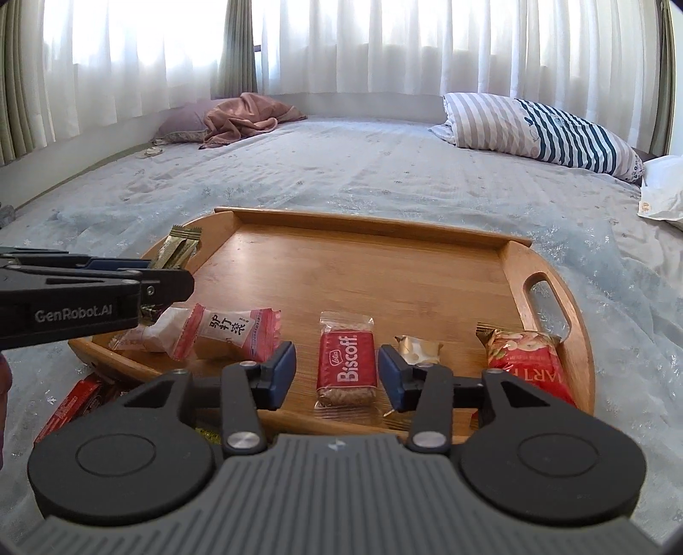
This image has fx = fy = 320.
[request] Which object, pixel 514,64 or pixel 330,399, has more distance to the camera?
[reply] pixel 514,64
[request] Which object, pixel 228,288 or pixel 529,230, has more distance to the camera?
[reply] pixel 529,230
[request] Which object, pixel 477,483 or pixel 227,21, has more distance to the camera?
[reply] pixel 227,21
[request] Taking 50 cm as the threshold, is pixel 266,34 beyond it from the camera? Reply YES or NO.
[reply] YES
[request] What's the distance between pixel 514,64 and pixel 330,399, in cm? Just the number.
[reply] 161.2
